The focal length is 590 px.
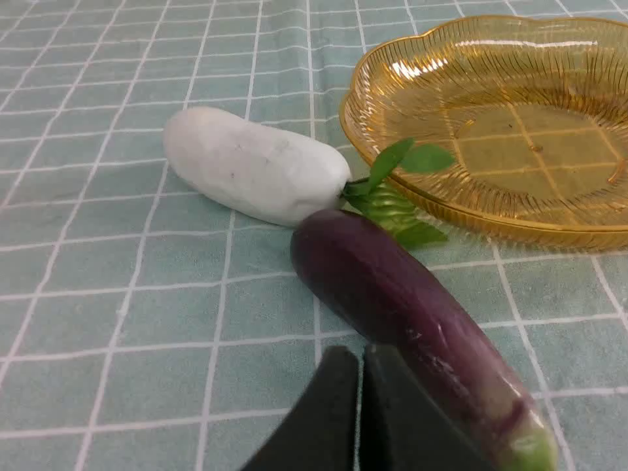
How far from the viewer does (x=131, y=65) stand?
0.507m

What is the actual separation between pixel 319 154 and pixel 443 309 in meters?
0.111

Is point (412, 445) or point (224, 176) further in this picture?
point (224, 176)

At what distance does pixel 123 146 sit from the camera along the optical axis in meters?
0.411

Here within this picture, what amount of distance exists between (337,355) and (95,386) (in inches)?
7.43

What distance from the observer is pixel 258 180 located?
0.296 meters

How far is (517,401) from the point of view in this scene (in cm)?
19.3

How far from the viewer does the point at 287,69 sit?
48.4 cm

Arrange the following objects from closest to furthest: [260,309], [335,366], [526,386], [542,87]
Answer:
[335,366], [526,386], [260,309], [542,87]

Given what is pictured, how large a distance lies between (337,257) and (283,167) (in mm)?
65

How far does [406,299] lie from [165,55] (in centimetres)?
38.1

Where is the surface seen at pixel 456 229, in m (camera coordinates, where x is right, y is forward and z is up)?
(0.078, 0.318, 0.003)

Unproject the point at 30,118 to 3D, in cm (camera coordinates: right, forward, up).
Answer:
(-20.6, 44.7, 8.5)

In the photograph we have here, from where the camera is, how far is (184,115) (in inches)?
12.84

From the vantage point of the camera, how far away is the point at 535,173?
1.158ft

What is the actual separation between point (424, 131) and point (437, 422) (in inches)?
12.86

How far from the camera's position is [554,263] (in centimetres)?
29.5

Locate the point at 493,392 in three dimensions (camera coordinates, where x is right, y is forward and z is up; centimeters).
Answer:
(6.0, 19.5, -5.3)

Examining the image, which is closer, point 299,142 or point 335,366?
point 335,366

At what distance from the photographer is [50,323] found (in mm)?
293

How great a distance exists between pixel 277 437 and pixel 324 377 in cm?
1.9

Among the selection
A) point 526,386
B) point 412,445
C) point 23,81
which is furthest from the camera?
point 23,81

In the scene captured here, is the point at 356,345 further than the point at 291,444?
Yes
